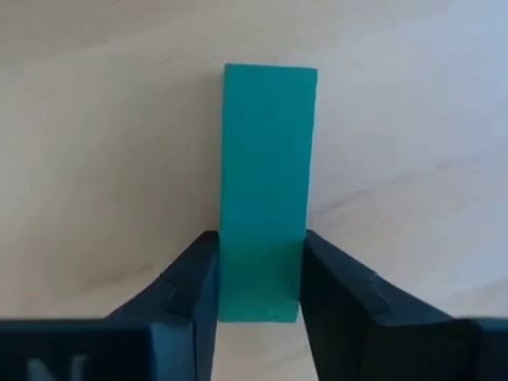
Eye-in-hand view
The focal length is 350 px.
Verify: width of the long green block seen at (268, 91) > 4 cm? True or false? false
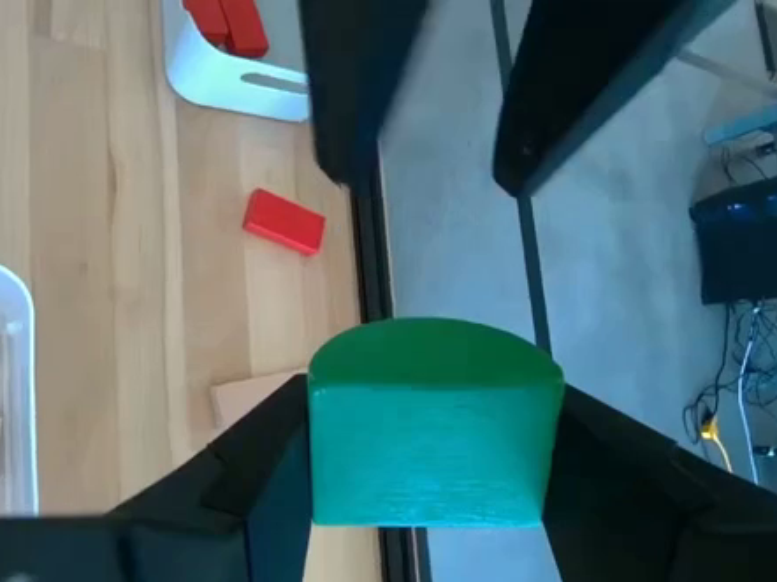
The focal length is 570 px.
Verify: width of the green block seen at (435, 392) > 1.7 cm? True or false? true
